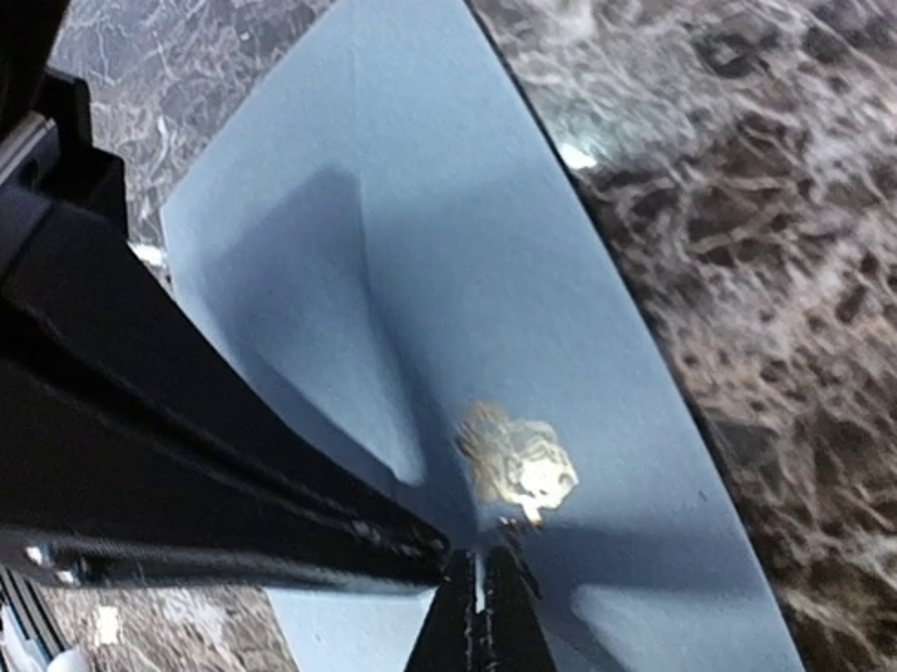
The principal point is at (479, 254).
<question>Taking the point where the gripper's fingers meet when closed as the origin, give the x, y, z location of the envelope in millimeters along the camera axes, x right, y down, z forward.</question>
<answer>(-17, -52, 22)</answer>
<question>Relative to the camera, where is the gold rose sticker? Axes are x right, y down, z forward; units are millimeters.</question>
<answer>(6, 33, 96)</answer>
